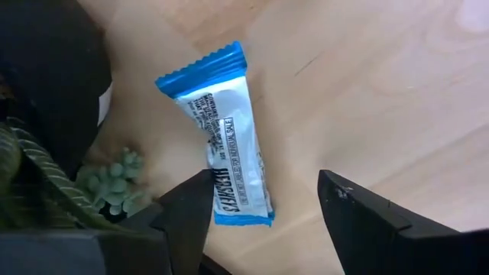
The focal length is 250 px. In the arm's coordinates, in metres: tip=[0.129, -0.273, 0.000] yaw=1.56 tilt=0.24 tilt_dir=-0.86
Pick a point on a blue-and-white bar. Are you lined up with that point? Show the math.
Blue-and-white bar: pixel (228, 137)
Where the gripper would land: (269, 180)
Error right in the image ≈ -0.016 m
Error up in the image ≈ 0.023 m
Image right, in the arm's axes = (cos(yaw), sin(yaw)) = (cos(1.56), sin(1.56)) = (0.011, 1.000)
Image up, in the arm's axes = (-sin(yaw), cos(yaw)) = (-1.000, 0.011)
Move = error right × image right + error up × image up = -0.016 × (0.011, 1.000) + 0.023 × (-1.000, 0.011) = (-0.023, -0.016) m
New position = tip + move = (0.129, -0.273) + (-0.023, -0.016) = (0.106, -0.289) m
Distance to move = √((-0.023)² + (-0.016)²) = 0.028 m
Lined up (within 0.02 m)? 0.028 ≥ 0.02, so no
